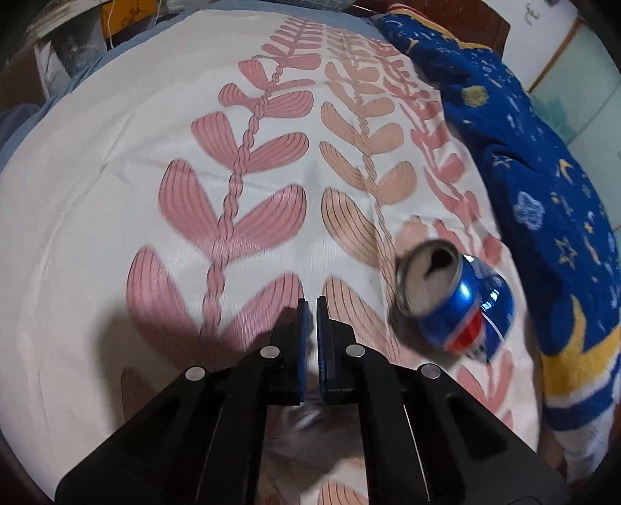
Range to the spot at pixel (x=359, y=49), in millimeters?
about 401 mm
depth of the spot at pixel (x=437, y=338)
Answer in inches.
about 4.7 in
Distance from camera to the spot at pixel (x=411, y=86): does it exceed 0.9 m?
nope
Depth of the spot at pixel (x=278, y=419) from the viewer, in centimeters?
about 10.3 cm
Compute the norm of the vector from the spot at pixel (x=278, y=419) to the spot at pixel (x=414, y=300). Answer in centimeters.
about 10.3 cm
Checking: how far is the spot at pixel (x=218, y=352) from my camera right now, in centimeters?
about 10.9 cm
